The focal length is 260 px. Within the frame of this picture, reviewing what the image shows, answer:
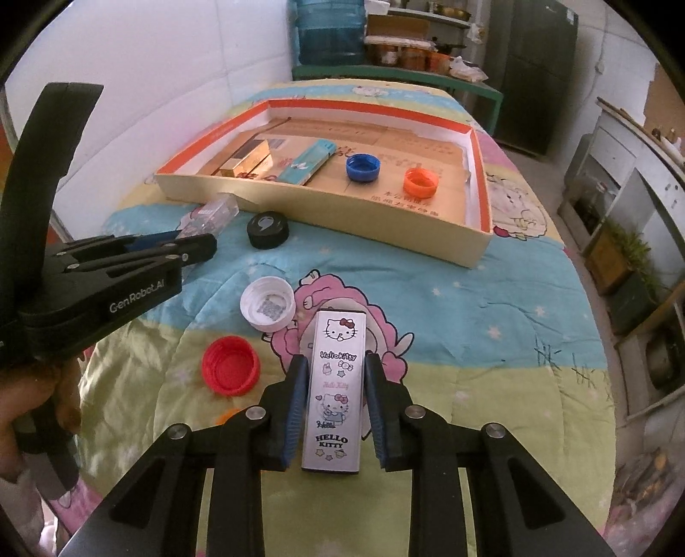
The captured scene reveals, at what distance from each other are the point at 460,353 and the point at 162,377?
0.172 metres

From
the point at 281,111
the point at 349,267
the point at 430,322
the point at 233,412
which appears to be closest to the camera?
the point at 233,412

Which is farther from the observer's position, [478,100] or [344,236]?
[478,100]

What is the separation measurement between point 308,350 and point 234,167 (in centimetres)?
18.4

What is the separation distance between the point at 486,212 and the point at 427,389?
124 mm

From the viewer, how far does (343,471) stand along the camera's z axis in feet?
0.302

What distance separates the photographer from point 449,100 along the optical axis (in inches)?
17.83

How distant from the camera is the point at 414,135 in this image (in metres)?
0.288

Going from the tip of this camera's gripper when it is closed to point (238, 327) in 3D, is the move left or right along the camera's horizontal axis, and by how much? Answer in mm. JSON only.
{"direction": "left", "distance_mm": 58}

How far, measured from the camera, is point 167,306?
0.494 ft

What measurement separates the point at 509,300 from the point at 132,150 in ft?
1.451

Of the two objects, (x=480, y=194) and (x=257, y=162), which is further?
(x=257, y=162)

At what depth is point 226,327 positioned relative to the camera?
0.469 feet

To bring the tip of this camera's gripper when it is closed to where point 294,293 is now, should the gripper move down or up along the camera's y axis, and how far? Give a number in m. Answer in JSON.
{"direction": "up", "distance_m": 0.036}

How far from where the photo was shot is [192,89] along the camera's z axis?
0.302 meters

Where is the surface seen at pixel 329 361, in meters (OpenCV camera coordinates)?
(-0.003, 0.031, 0.115)

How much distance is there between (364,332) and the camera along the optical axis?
0.406 ft

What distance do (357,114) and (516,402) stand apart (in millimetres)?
363

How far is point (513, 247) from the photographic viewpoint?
7.04 inches

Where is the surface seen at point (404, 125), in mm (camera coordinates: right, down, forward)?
(88, -220, 288)

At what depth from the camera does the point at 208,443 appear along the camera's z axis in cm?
6.2

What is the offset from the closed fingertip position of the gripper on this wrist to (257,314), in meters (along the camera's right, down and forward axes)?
(-0.046, -0.025, 0.015)

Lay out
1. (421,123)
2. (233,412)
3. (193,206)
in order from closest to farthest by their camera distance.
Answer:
(233,412)
(193,206)
(421,123)

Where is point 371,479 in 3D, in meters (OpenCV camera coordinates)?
(0.016, 0.085, 0.098)

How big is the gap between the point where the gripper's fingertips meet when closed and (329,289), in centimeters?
4.8

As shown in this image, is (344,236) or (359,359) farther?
(344,236)

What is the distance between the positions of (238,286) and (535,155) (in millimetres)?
2449
